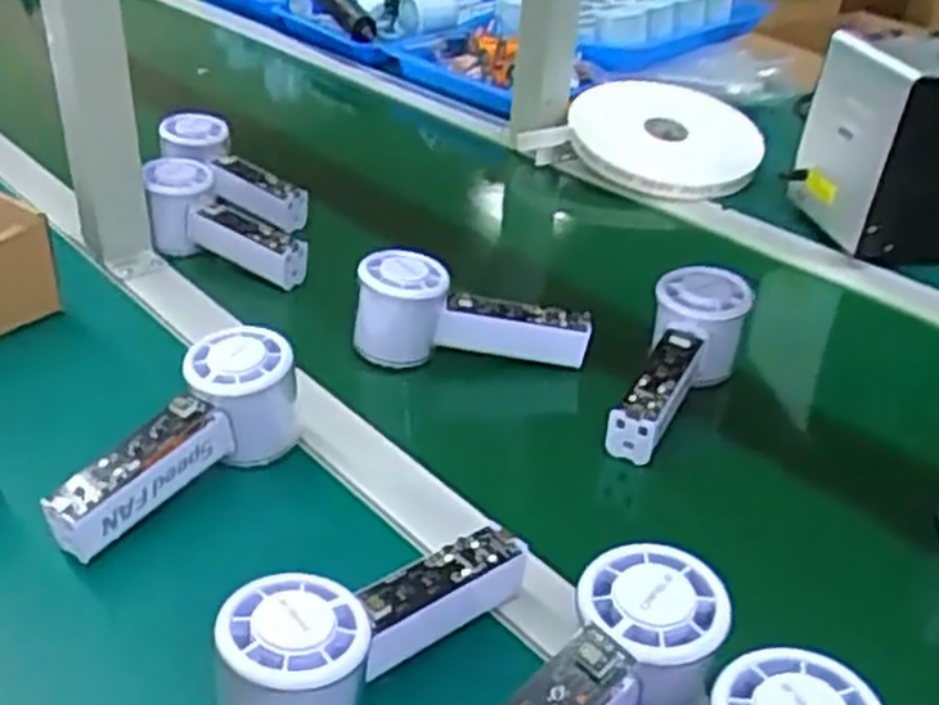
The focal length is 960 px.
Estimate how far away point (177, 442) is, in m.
0.473
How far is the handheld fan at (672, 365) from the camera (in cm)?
58.1
